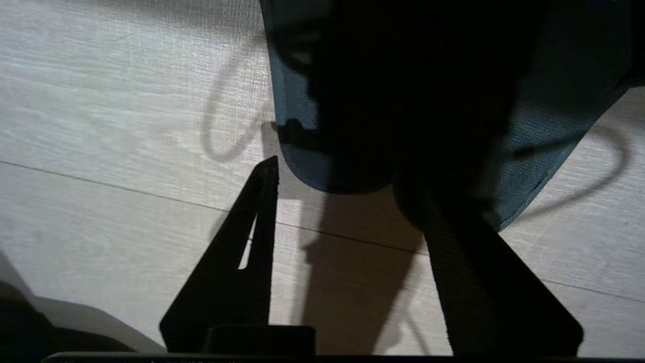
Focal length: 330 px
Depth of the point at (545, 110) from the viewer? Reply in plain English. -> That's 153 millimeters.
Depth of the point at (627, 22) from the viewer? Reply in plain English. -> That's 133 millimeters.
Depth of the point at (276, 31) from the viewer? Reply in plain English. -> That's 154 millimeters.
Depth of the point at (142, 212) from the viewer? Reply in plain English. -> That's 237 millimeters.
